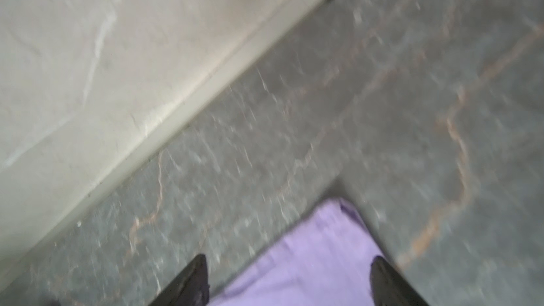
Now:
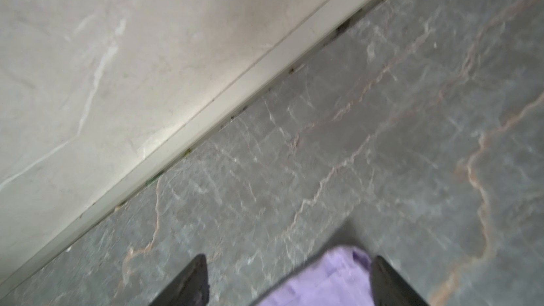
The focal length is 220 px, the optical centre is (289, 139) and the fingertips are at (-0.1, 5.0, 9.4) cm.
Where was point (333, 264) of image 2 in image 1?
[323, 219]
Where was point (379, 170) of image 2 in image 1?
[365, 130]
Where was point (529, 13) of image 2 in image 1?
out of view
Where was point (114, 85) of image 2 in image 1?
[115, 55]
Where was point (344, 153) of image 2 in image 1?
[333, 115]
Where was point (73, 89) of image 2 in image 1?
[76, 58]
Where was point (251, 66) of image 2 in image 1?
[245, 40]
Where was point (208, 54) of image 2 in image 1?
[203, 26]
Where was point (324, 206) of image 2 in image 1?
[315, 166]
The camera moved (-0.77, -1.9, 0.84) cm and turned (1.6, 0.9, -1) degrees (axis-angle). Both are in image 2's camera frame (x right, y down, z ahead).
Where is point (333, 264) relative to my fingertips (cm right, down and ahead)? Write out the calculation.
Match in image 1: (323, 219)
Lens distortion: small, but non-square pixels can throw off triangulation
Estimated depth ≈ 14.2 cm
Right of the camera ≈ 2.9 cm
Down from the camera ≈ 7.5 cm
From the fingertips = (right, down, depth) - fingertips = (2.9, 7.5, 14.2) - (-0.1, 5.0, 9.4) = (3.0, 2.5, 4.8) cm
If I closed now, would that point be between the fingertips? no
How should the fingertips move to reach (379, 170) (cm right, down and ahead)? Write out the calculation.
Match in image 1: (365, 130)
Lens distortion: small
With the camera's turn undone = (365, 130) rotated by (-1.6, -0.9, 1) degrees = (361, 137)
Shift in y = 137 - 170 = -33 px
Pixels from centre = 137 - 139 = -2 px
Depth = (focal length · move down - pixels from centre · move ahead) / shift = (220 · (-1.9) - (-2) · 0.84) / (-33) = (-418 - (-1.68)) / (-33) = -416.32 / (-33) = 12.6 cm
Right of the camera = (x - centre x) · depth / focal length = (379 - 289) · 12.6 / 220 = 5.2 cm
Down from the camera = (y - centre y) · depth / focal length = (170 - 139) · 12.6 / 220 = 1.8 cm
From the fingertips = (right, down, depth) - fingertips = (5.2, 1.8, 12.6) - (-0.1, 5.0, 9.4) = (5.3, -3.2, 3.2) cm
If I closed now, would that point be between the fingertips? no
